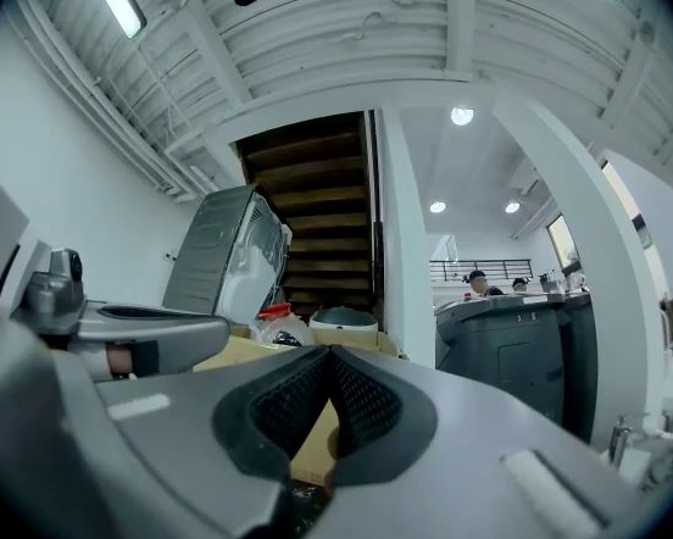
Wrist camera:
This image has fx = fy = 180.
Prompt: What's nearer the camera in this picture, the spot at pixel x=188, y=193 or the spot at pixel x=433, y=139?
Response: The spot at pixel x=188, y=193 is in front.

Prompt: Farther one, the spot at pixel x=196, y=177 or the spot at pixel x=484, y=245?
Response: The spot at pixel x=484, y=245 is the farther one.

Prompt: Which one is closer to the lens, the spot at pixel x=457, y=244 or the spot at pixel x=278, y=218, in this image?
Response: Going with the spot at pixel x=278, y=218.

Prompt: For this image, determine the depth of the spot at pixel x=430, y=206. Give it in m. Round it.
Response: 5.1 metres.

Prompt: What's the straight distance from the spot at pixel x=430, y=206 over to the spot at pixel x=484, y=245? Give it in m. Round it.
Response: Just about 2.5 metres.

